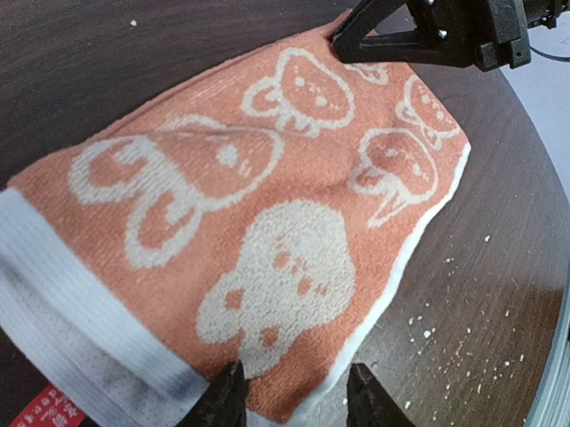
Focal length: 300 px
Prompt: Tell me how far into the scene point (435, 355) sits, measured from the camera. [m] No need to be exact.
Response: Around 0.14 metres.

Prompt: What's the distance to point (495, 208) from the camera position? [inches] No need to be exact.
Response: Around 9 inches.

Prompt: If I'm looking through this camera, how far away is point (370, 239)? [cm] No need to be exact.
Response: Around 12 centimetres.

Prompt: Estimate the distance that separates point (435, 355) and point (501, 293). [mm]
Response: Around 98 millimetres.

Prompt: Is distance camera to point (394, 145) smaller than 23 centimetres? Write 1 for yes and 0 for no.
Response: 1

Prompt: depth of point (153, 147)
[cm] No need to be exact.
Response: Around 7 centimetres.

